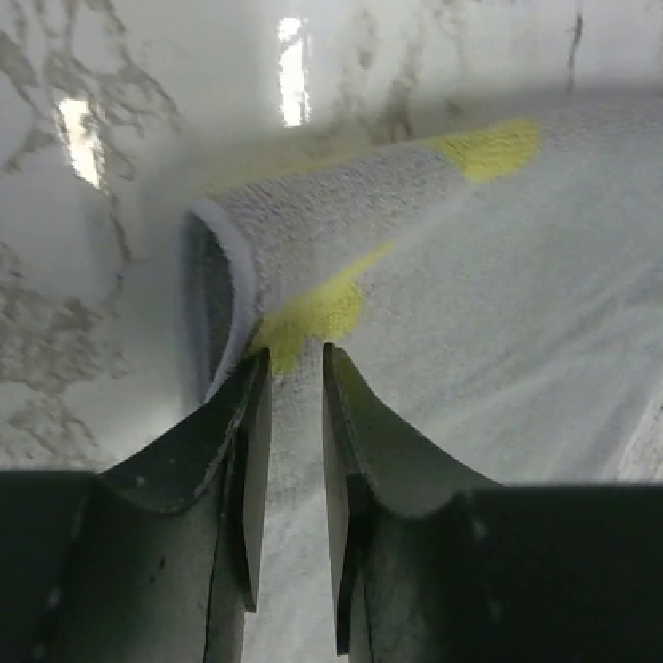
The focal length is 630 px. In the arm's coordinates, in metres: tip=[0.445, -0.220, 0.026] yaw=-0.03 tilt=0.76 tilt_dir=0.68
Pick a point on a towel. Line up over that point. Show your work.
Towel: pixel (512, 272)
Spot straight below the gripper: (285, 355)
Offset right in the picture ≈ 0.091 m
Offset up in the picture ≈ -0.002 m
Picture right, in the arm's axes = (cos(yaw), sin(yaw)) = (cos(-0.03), sin(-0.03)) = (1.000, -0.030)
Picture up, in the arm's axes = (-sin(yaw), cos(yaw)) = (0.030, 1.000)
Move = offset right × picture right + offset up × picture up = 0.091 × (1.000, -0.030) + (-0.002) × (0.030, 1.000) = (0.091, -0.005) m
Target = tip + move = (0.445, -0.220) + (0.091, -0.005) = (0.536, -0.225) m
Distance to move = √(0.091² + (-0.005)²) = 0.091 m
Already lined up (within 0.02 m)? 0.091 ≥ 0.02, so no
